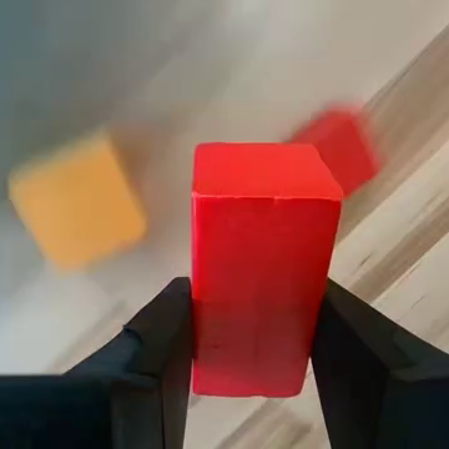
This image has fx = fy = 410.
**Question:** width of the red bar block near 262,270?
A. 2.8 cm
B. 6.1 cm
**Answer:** A

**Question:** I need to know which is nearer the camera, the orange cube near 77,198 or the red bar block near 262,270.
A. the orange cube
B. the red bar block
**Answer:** B

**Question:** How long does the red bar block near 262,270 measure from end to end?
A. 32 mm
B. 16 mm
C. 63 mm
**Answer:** C

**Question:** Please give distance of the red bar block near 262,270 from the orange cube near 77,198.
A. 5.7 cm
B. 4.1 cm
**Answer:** A

